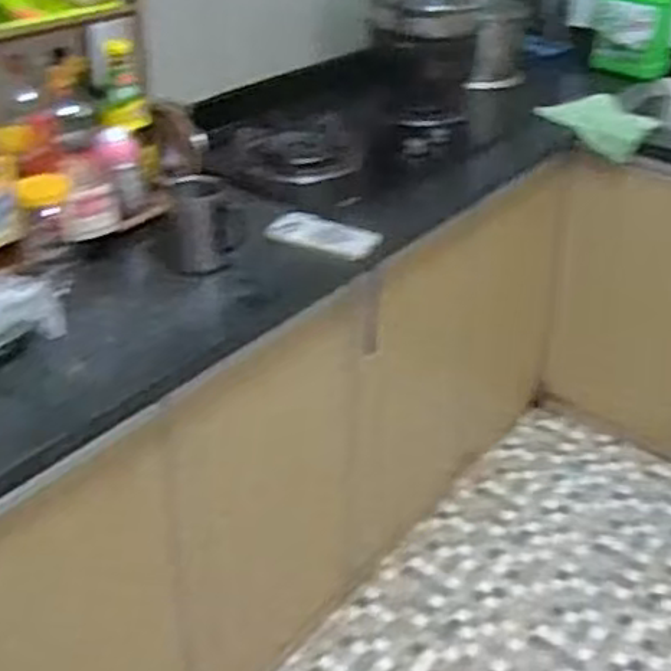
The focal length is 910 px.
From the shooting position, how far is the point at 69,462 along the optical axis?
1.11m

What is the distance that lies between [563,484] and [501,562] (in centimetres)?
29.3

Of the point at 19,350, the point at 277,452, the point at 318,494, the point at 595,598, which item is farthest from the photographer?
the point at 595,598

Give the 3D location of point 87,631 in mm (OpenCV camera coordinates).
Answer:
(-322, 385, 1278)

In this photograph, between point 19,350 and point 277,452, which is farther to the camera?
point 277,452

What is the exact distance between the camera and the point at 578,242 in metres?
2.05

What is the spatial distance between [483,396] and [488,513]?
0.25 metres

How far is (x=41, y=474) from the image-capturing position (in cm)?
107.5

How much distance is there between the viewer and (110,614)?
51.49 inches

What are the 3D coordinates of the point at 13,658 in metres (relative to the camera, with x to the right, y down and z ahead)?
(-0.382, 0.385, 1.181)

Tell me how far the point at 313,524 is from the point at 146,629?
348mm

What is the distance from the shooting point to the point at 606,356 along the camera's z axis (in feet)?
6.93

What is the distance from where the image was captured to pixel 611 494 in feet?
6.66

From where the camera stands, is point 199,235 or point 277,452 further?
point 277,452

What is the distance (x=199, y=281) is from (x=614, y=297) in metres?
1.10

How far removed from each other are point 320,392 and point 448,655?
1.938 feet

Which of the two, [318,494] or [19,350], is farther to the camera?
[318,494]

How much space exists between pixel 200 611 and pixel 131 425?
1.355 feet

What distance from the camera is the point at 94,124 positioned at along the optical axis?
136.5 centimetres

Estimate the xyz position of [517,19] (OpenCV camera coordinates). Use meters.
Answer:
(0.399, -0.694, 1.935)

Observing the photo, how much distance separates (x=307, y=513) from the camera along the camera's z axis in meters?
1.59

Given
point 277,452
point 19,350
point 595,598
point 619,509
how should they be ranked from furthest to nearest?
point 619,509 > point 595,598 > point 277,452 > point 19,350

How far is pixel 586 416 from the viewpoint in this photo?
2.20m
